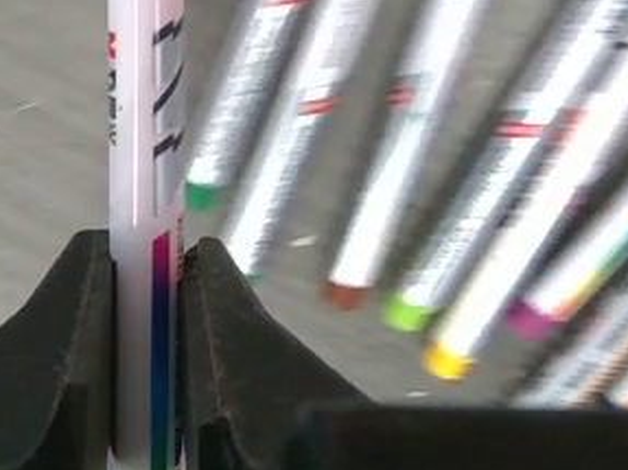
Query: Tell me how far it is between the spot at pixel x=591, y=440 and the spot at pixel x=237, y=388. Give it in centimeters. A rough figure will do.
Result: 5 centimeters.
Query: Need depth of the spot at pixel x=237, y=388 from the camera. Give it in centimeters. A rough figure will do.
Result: 9 centimeters.
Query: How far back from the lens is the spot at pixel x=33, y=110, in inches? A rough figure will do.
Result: 8 inches.
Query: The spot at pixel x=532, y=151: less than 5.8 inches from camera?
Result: No.
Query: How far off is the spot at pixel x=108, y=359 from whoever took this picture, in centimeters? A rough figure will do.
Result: 12 centimeters.
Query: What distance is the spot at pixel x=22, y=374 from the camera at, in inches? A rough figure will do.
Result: 3 inches.
